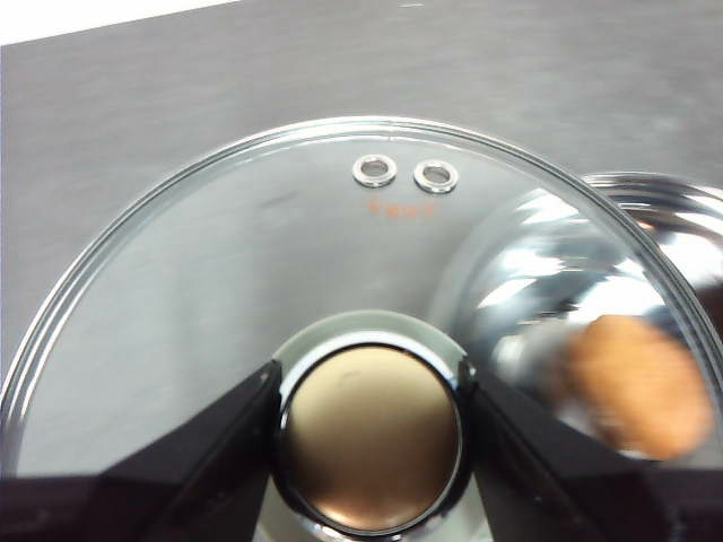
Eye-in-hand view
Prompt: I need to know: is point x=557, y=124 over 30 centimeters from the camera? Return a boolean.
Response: True

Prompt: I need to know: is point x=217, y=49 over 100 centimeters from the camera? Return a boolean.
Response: False

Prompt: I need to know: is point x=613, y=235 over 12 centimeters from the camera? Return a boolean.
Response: True

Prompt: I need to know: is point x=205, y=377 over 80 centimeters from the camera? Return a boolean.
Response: False

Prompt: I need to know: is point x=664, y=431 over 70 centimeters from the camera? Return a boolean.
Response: False

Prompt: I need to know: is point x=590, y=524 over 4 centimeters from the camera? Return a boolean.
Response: True

